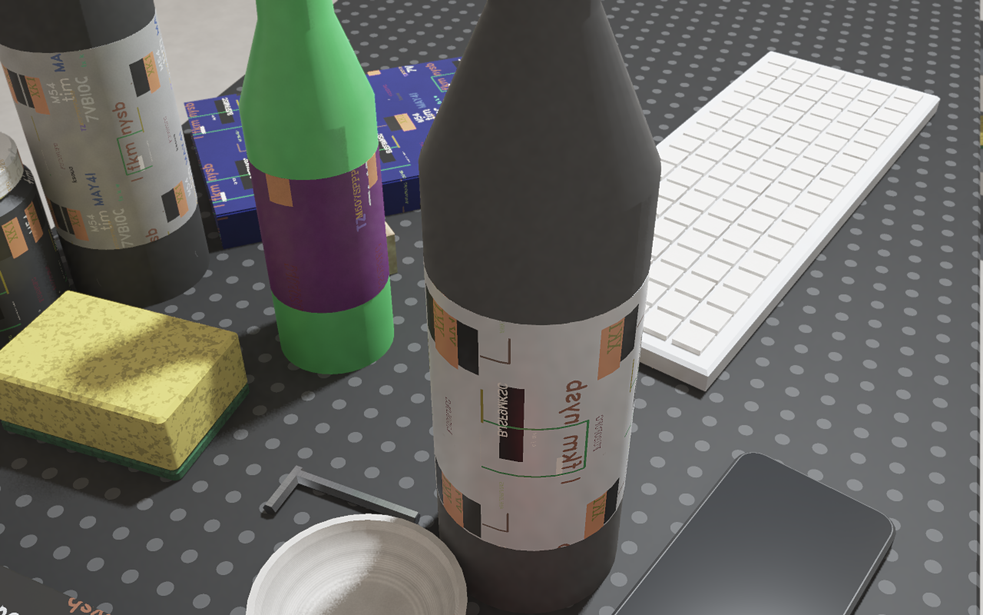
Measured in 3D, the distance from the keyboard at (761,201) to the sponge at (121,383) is 14.8 inches.
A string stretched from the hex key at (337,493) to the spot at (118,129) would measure 8.2 inches.
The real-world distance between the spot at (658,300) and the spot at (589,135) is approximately 10.4 inches.
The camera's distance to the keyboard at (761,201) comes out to 23.9 inches.
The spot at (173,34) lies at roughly 97.2 inches from the camera.
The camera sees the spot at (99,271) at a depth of 21.3 inches.
